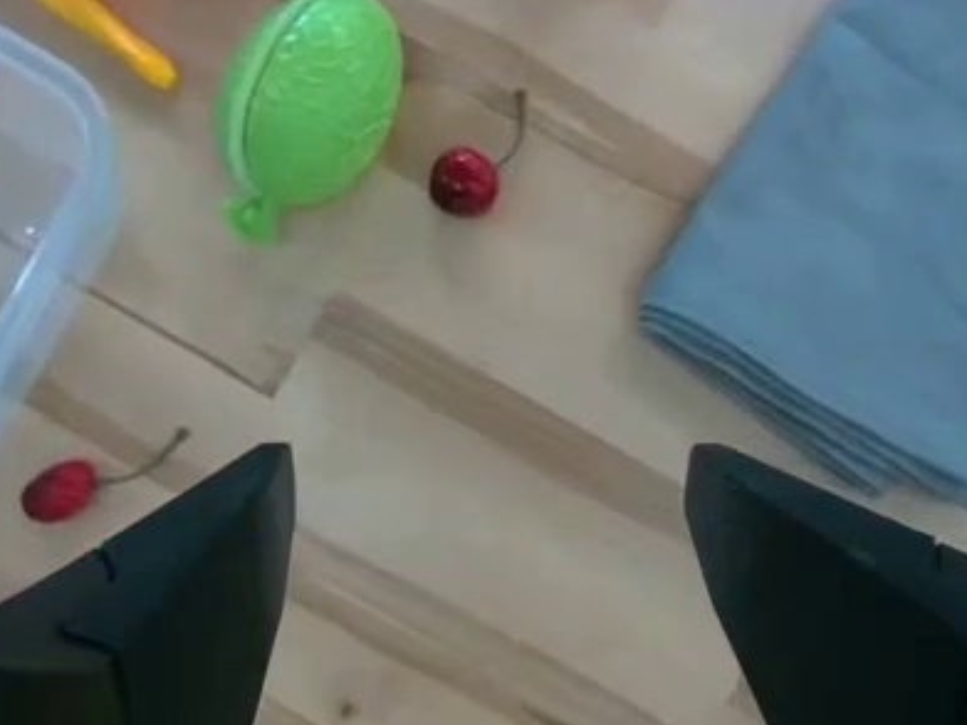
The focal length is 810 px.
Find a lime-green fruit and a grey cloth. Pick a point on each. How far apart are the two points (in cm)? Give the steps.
Lime-green fruit: at (310, 97), depth ≈ 23.5 cm
Grey cloth: at (876, 280), depth ≈ 26.6 cm
Offset across the image ≈ 18.9 cm
Depth offset = 26.6 − 23.5 = 3.1 cm
Total distance = √(offset across the image² + depth offset²) = √(18.9² + 3.1²) = 19.2 cm
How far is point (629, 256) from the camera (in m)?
0.28
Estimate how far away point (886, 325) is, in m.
0.26
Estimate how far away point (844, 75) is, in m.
0.27
